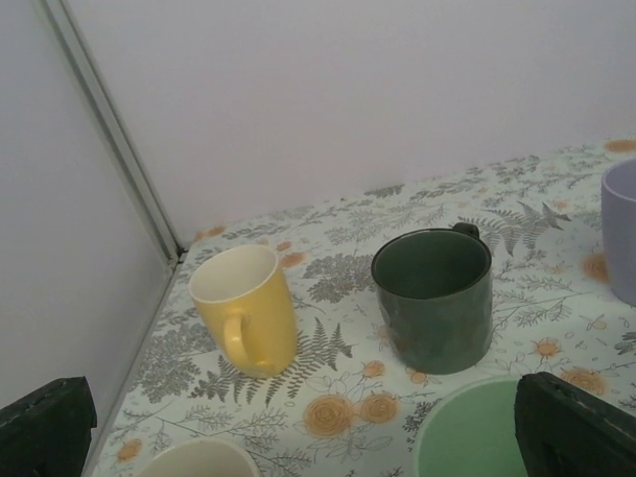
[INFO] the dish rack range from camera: Dish rack not visible
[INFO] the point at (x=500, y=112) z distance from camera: 61.5 centimetres
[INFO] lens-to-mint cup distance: 21.7 centimetres
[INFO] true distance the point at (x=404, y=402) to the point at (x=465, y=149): 40.7 centimetres
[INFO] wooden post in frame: N
